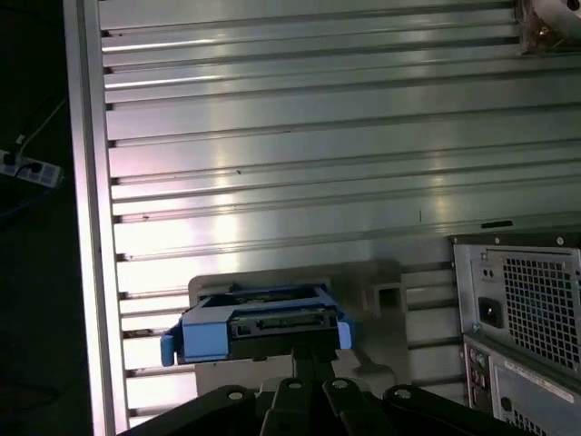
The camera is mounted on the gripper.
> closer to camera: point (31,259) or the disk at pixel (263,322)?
The disk at pixel (263,322) is closer to the camera.
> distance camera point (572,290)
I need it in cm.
About 22.1 cm.
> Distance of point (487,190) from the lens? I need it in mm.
Somewhere near 383 mm.
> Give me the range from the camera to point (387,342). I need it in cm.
Maybe 36.9 cm.
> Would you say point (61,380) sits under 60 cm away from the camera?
no
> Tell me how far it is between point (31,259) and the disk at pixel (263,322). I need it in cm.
125.5 cm
